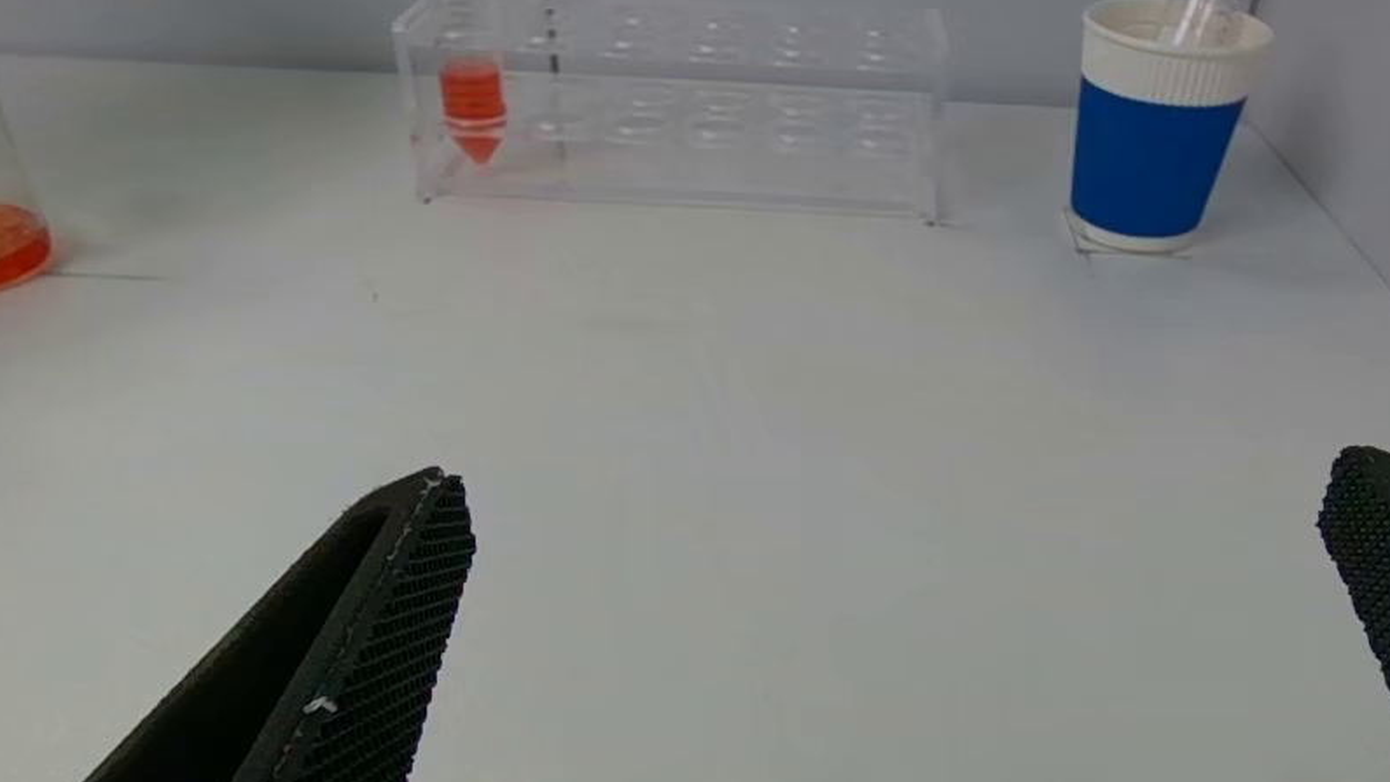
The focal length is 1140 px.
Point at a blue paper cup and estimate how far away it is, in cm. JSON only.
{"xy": [1161, 95], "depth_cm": 45.3}
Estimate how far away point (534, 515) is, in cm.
34.0
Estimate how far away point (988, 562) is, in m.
0.333
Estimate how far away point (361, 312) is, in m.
0.430
